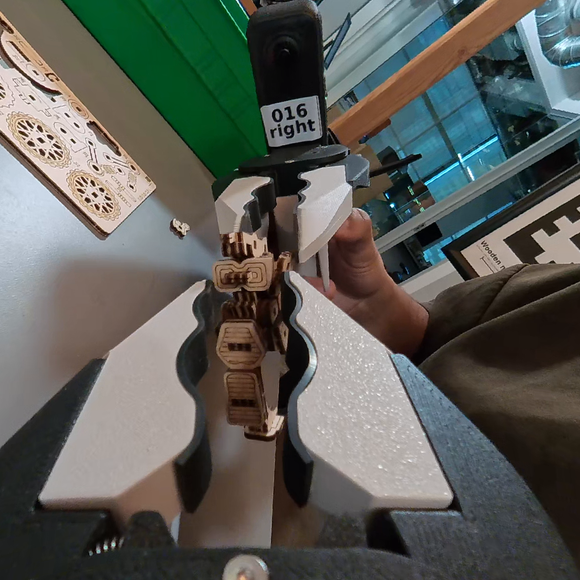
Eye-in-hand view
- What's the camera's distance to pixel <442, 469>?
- Around 7.0 cm.
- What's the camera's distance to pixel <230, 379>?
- Around 13.8 cm.
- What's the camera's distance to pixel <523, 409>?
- Around 25.0 cm.
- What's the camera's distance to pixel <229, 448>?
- Around 20.2 cm.
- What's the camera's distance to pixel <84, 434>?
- Around 6.9 cm.
